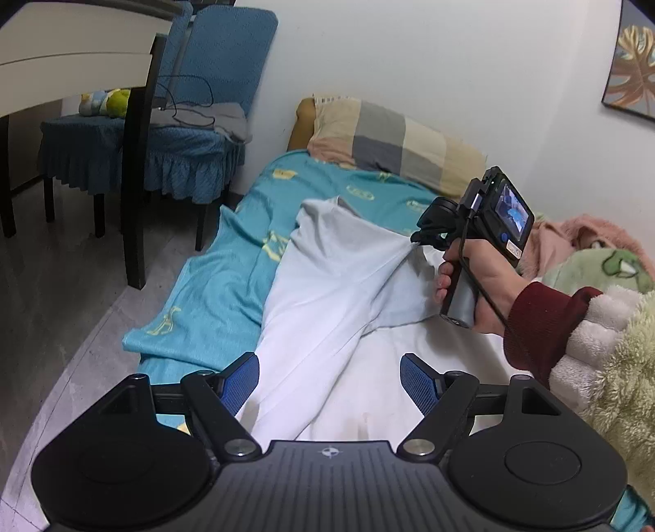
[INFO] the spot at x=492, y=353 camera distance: 35.4 cm
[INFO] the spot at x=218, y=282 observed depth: 33.5 cm
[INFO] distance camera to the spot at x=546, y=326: 21.4 cm
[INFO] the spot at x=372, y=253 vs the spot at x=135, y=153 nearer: the spot at x=372, y=253
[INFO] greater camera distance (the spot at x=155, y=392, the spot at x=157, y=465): the spot at x=155, y=392
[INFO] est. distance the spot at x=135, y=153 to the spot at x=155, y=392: 69.8 cm
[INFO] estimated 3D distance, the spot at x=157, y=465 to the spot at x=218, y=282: 30.5 cm
